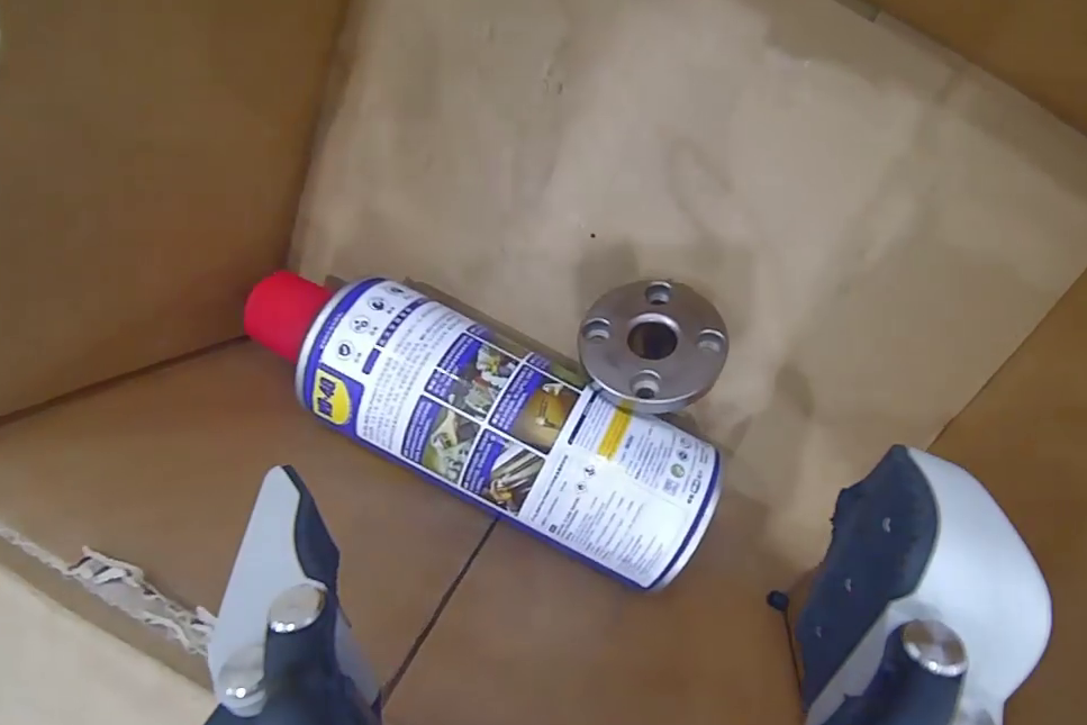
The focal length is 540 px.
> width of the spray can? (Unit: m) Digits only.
0.059
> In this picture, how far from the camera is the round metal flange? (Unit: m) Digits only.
0.204
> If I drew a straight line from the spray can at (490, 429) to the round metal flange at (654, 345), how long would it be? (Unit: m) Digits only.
0.070
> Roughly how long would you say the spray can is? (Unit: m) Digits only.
0.190
